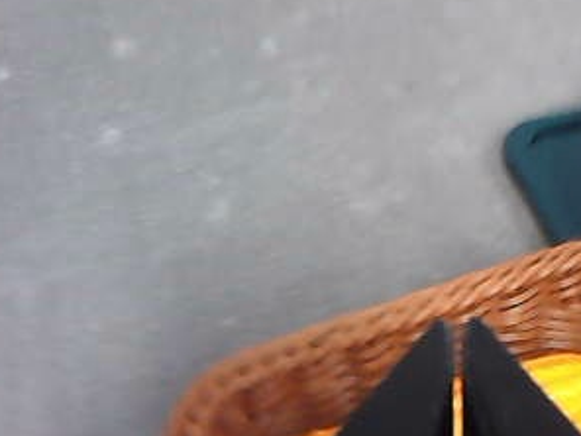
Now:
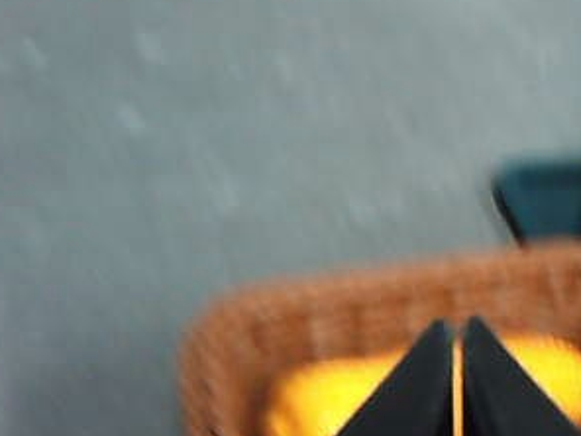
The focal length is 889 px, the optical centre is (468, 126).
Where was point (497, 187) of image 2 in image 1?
[505, 152]
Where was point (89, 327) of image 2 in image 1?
[88, 386]
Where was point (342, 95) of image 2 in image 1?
[330, 65]
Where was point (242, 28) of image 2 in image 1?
[216, 1]
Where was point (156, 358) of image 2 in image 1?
[160, 412]
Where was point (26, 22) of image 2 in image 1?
out of view
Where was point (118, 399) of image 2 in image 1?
out of view
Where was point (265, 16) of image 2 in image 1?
out of view
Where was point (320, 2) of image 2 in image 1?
out of view
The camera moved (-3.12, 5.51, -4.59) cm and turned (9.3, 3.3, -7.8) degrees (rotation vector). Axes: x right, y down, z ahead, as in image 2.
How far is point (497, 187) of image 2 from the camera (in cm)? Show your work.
Same point in image 1: (505, 152)
Lens distortion: small
With the camera's turn undone = (505, 152) rotated by (-9.3, -3.3, 7.8) degrees = (440, 299)
Disparity in y = 299 − 187 = 112 px
Pixels from centre = 299 − 126 = 173 px
Depth = (focal length × move down − pixels from centre × move ahead) ÷ disparity = (889 × 5.51 − 173 × (-4.59)) ÷ 112 = (4898.39 − (-794.07)) ÷ 112 = 5692.46 ÷ 112 = 50.8 cm
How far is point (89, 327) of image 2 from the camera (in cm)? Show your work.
Same point in image 1: (88, 386)
Lens distortion: small
With the camera's turn undone = (88, 386) rotated by (-9.3, -3.3, 7.8) degrees = (-45, 498)
Disparity in y = 498 − 327 = 171 px
Pixels from centre = 498 − 126 = 372 px
Depth = (focal length × move down − pixels from centre × move ahead) ÷ disparity = (889 × 5.51 − 372 × (-4.59)) ÷ 171 = (4898.39 − (-1707.48)) ÷ 171 = 6605.87 ÷ 171 = 38.6 cm
